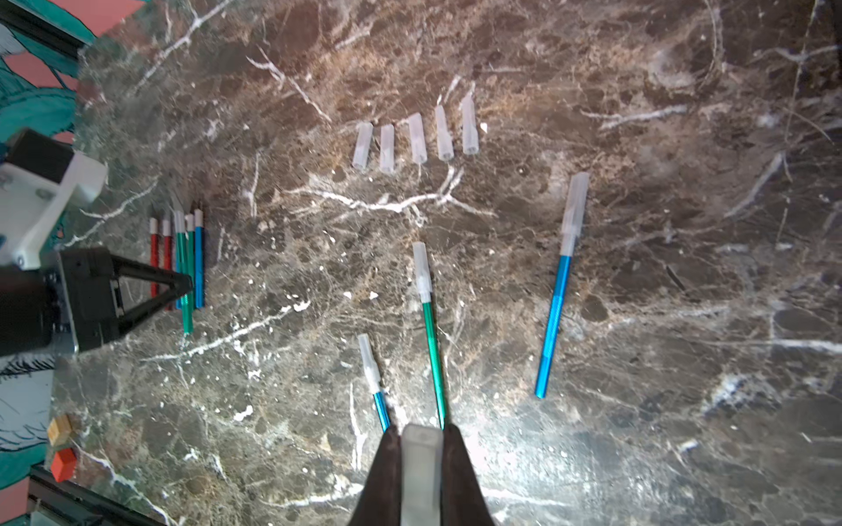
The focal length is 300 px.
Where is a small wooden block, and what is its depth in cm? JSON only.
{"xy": [68, 457], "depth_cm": 45.1}
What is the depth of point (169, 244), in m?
0.40
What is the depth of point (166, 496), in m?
0.36
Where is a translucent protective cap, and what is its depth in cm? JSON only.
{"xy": [419, 249], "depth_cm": 24.7}
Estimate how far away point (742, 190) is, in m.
0.18
